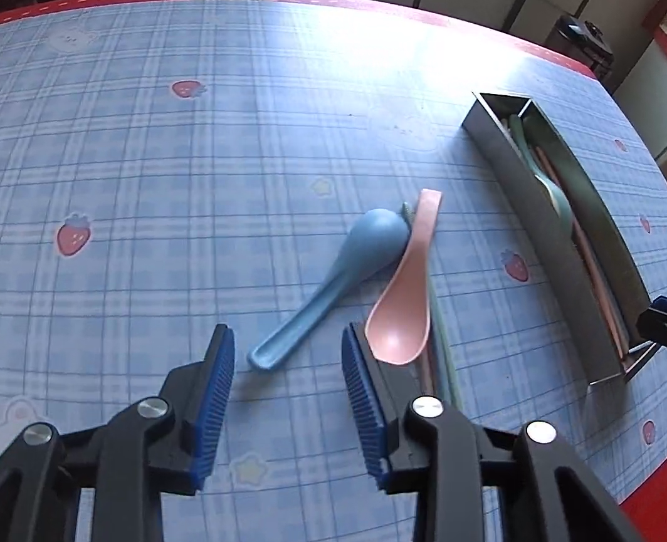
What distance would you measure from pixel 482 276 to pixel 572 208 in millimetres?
157

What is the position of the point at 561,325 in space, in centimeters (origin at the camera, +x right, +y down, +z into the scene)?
(19.1, 4.8, 27.9)

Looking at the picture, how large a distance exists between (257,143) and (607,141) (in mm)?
522

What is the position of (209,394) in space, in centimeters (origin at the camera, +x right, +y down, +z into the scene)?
(-2.9, 3.0, 8.7)

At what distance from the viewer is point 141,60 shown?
29.1 centimetres

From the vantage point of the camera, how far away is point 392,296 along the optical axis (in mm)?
238

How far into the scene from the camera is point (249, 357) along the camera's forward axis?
194mm

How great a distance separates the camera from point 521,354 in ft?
0.843

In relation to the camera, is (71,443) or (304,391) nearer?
(71,443)

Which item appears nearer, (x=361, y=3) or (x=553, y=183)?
(x=553, y=183)

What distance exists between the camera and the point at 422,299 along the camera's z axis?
0.236 m

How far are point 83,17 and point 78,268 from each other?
13.30 inches

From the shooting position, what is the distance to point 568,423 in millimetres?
242

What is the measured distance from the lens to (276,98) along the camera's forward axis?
12.03 inches

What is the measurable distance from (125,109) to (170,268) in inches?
6.05

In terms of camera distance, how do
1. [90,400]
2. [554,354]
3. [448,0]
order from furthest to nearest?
[448,0], [554,354], [90,400]

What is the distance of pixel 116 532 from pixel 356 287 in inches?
8.31

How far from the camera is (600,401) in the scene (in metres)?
0.258

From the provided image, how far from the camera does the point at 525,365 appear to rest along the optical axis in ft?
0.833

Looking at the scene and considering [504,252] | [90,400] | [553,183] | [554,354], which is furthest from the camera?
[553,183]

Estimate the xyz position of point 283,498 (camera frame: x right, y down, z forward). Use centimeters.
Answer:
(-2.3, 12.3, 18.1)

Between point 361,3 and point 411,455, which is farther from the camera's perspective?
point 361,3

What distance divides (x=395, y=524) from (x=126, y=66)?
0.418 meters
